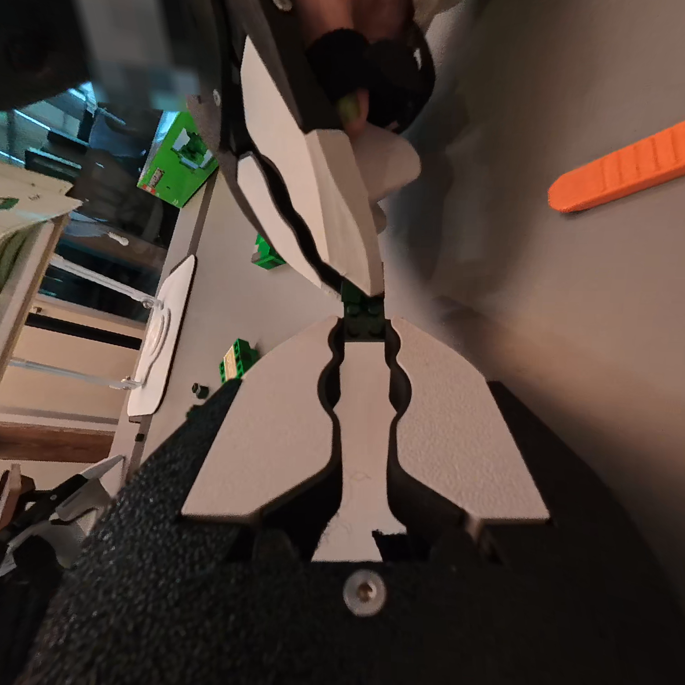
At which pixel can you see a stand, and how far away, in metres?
(17,298), 0.413 metres

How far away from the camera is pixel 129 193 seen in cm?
296.3

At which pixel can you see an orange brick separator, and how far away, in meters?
(670,147), 0.102 meters

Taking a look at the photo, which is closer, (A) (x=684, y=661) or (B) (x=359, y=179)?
(A) (x=684, y=661)

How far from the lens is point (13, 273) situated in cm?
41.5

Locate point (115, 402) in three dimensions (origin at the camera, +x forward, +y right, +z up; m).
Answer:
(3.508, -2.149, -0.565)

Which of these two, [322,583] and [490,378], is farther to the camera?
[490,378]

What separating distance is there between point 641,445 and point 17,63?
23.3 centimetres

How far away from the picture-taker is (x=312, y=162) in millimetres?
115

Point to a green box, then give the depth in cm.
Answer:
(176, 170), 58.4 cm

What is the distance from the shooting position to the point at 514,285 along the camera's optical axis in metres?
0.135

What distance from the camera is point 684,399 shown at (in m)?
0.089

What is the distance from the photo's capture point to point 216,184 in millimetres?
542

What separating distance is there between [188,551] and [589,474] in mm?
75

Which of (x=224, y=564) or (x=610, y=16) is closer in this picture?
(x=224, y=564)

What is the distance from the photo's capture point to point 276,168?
0.476 ft

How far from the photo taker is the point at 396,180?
136mm

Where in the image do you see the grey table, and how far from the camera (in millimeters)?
(624, 380), 100 millimeters

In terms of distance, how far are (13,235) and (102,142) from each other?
380.4 cm

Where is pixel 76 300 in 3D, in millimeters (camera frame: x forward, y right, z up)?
(3442, -2458, 399)

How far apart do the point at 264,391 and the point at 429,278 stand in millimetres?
109
